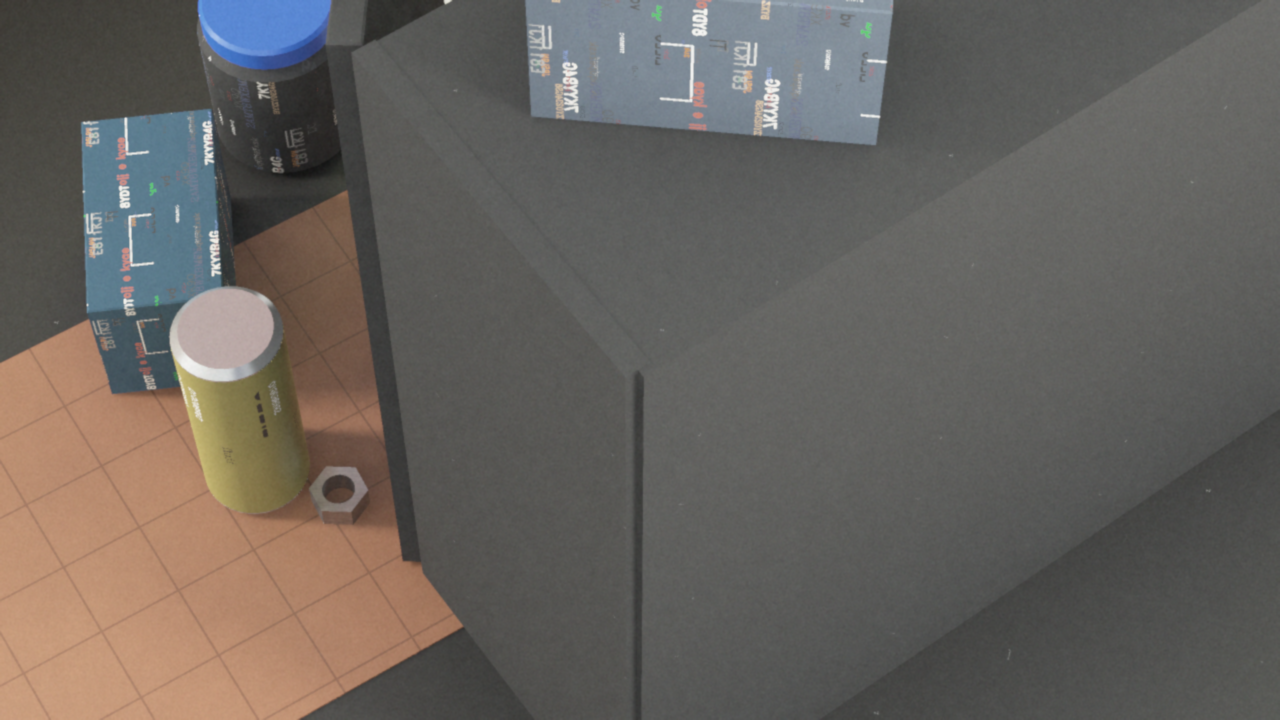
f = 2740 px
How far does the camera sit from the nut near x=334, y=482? 1.38 m
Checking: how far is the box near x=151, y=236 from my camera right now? 1.38 m
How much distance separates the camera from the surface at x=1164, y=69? 1.02 m
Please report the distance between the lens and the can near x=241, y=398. 1.28 m
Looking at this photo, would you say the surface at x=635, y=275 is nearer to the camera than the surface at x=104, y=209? Yes
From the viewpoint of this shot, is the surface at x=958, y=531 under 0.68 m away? No
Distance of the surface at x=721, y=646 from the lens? 1.17 m
